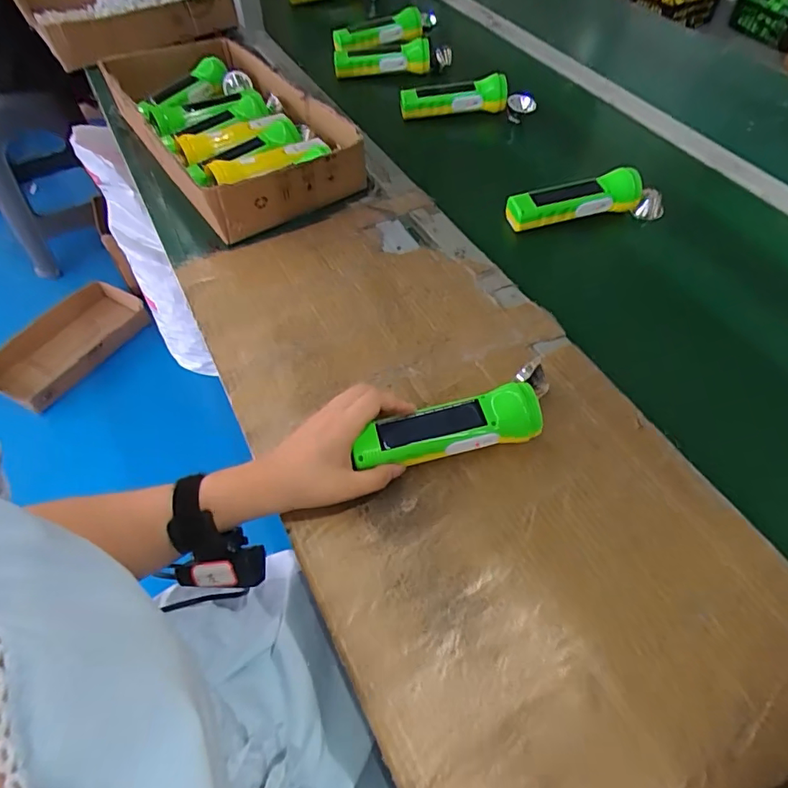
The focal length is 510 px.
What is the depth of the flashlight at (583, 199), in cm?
65.7
